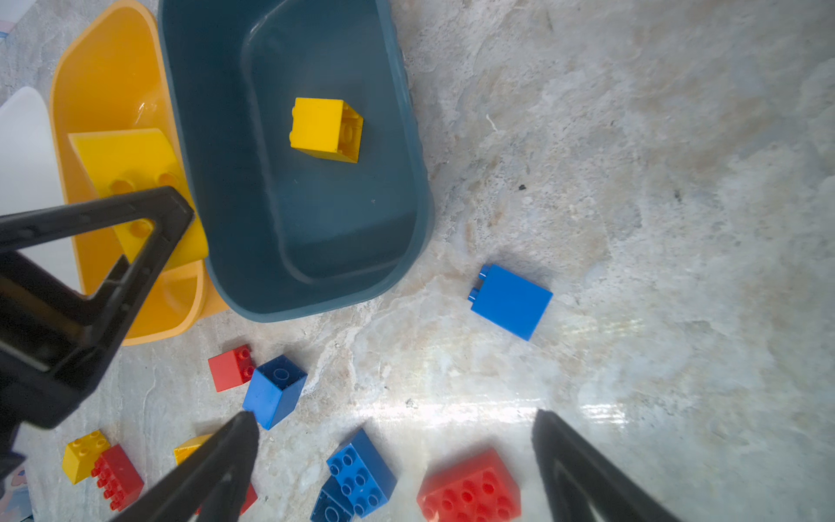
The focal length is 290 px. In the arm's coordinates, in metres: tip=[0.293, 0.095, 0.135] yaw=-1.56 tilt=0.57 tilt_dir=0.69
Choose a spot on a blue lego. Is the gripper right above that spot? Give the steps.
Blue lego: pixel (510, 301)
Going straight down, the gripper lands at: (458, 330)
Offset right in the picture ~ 0.035 m
Offset up in the picture ~ 0.024 m
Picture right, in the arm's axes = (cos(yaw), sin(yaw)) = (cos(-1.56), sin(-1.56)) = (0.011, -1.000)
Picture up, in the arm's axes = (-sin(yaw), cos(yaw)) = (1.000, 0.011)
Move = offset right * picture right + offset up * picture up = 0.035 * (0.011, -1.000) + 0.024 * (1.000, 0.011) = (0.024, -0.035) m
Goal = tip + move = (0.293, 0.095) + (0.024, -0.035) = (0.317, 0.060) m
Distance to move = sqrt(0.024**2 + (-0.035)**2) = 0.042 m
Lined up (within 0.02 m)? 0.042 >= 0.02, so no
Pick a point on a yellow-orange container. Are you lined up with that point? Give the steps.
Yellow-orange container: pixel (108, 90)
Going straight down, the gripper lands at: (458, 330)
Offset right in the picture ~ -0.329 m
Offset up in the picture ~ 0.202 m
Picture right, in the arm's axes = (cos(yaw), sin(yaw)) = (cos(-1.56), sin(-1.56)) = (0.011, -1.000)
Picture up, in the arm's axes = (-sin(yaw), cos(yaw)) = (1.000, 0.011)
Move = offset right * picture right + offset up * picture up = -0.329 * (0.011, -1.000) + 0.202 * (1.000, 0.011) = (0.198, 0.331) m
Goal = tip + move = (0.293, 0.095) + (0.198, 0.331) = (0.491, 0.426) m
Distance to move = sqrt(0.198**2 + 0.331**2) = 0.386 m
Lined up (within 0.02 m)? 0.386 >= 0.02, so no
